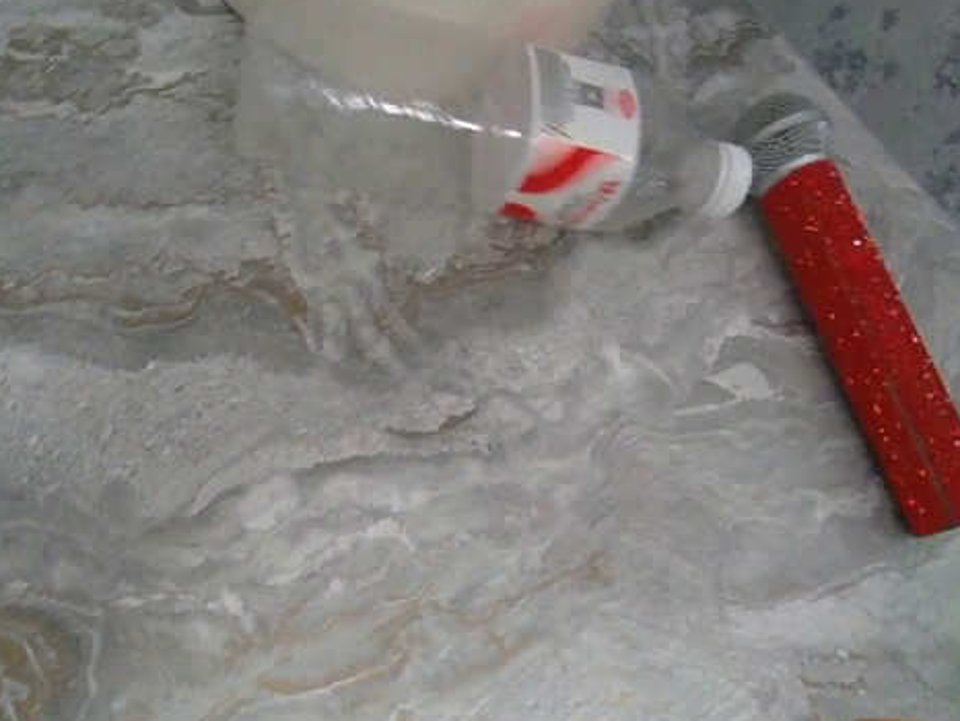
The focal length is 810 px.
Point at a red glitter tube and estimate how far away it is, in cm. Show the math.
Location: (909, 421)
Edges: (788, 174), (959, 524)
Apparent span = √((959 - 788)² + (524 - 174)²) = 390 px
True span ≈ 18.3 cm
Depth = focal length · true span / apparent span = 810 · 18.3 / 390 = 38.0 cm
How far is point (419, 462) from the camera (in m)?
0.31
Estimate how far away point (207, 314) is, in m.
0.30
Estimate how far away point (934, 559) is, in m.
0.39
